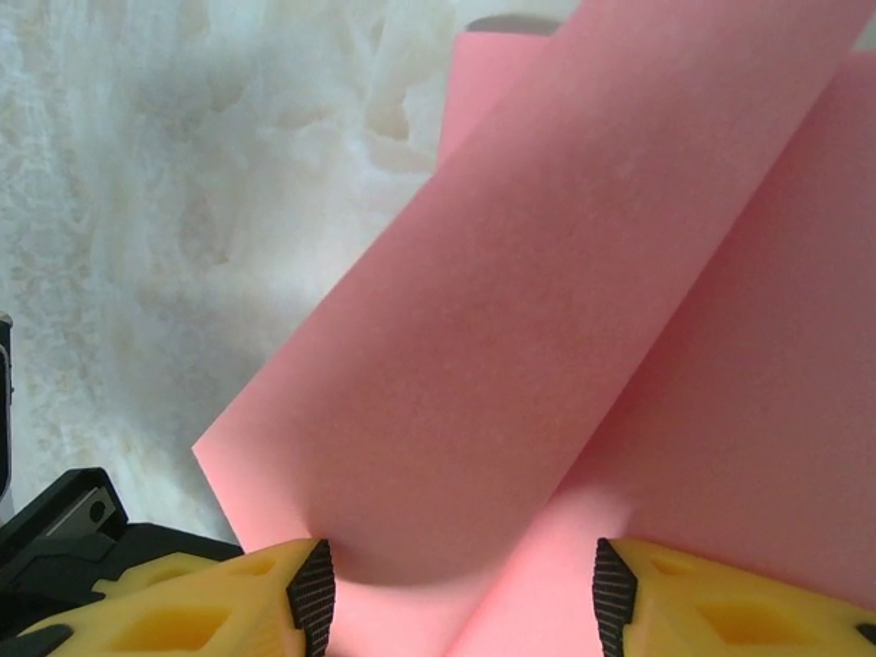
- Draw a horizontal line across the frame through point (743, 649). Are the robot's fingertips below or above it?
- Above.
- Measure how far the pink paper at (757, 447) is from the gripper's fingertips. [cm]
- 4.8cm.
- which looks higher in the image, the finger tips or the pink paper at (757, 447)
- The pink paper at (757, 447).
